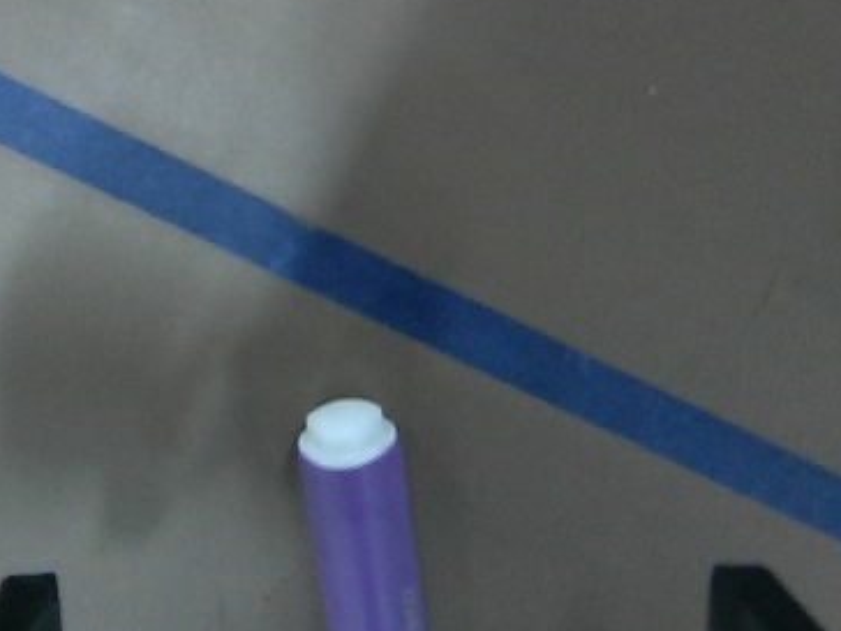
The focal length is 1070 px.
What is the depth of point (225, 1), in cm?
15.2
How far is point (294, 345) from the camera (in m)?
0.164
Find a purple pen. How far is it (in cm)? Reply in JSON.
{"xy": [352, 470], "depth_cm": 15.5}
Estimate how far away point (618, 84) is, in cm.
15.5
